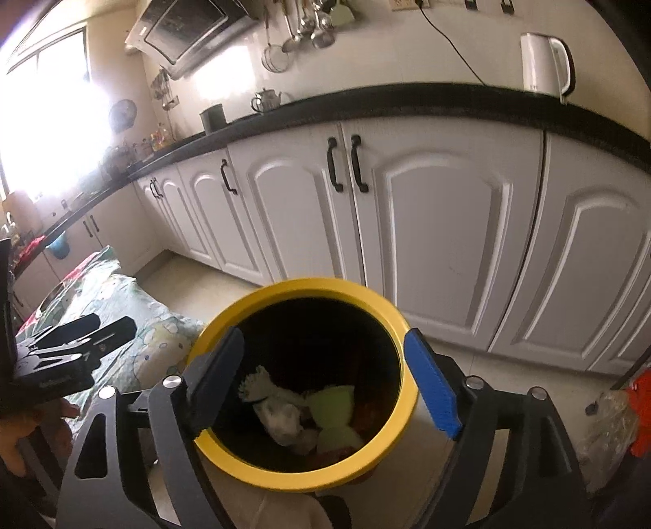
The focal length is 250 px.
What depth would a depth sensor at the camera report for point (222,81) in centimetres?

111.3

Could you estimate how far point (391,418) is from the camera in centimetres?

18.4

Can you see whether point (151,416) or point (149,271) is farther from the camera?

point (149,271)

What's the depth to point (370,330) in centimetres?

31.4

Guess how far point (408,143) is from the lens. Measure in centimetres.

40.3

